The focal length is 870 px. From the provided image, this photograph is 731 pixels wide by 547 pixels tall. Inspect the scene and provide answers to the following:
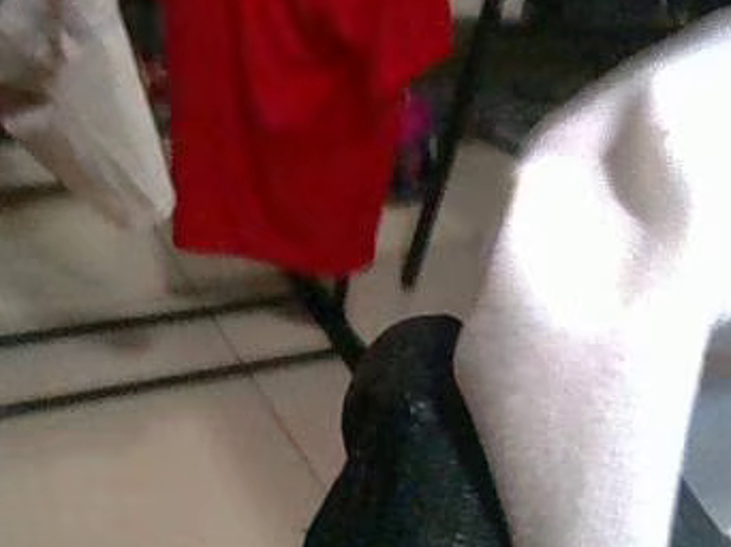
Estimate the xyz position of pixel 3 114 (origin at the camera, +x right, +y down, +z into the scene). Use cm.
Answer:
(-37.1, -16.2, 91.1)

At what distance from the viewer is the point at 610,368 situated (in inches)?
2.42

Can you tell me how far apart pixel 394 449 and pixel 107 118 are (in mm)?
823

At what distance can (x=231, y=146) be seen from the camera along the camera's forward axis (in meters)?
1.077

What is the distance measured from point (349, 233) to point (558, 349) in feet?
3.509

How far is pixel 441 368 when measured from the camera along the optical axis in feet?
0.229

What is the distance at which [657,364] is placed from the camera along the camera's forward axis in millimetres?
61

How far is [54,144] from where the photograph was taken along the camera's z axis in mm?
874

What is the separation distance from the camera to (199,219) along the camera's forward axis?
3.726 ft

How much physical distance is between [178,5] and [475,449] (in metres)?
1.029

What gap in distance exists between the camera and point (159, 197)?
90.3 centimetres

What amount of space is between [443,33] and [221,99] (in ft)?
0.911

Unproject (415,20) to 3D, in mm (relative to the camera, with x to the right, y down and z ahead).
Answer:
(55, -275, 947)

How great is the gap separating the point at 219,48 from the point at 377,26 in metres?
0.199

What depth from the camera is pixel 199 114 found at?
1066 millimetres

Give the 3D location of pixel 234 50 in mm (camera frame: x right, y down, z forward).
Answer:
(-152, -258, 1018)

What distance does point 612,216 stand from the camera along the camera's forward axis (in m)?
0.074

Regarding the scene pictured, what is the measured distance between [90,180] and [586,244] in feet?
2.865
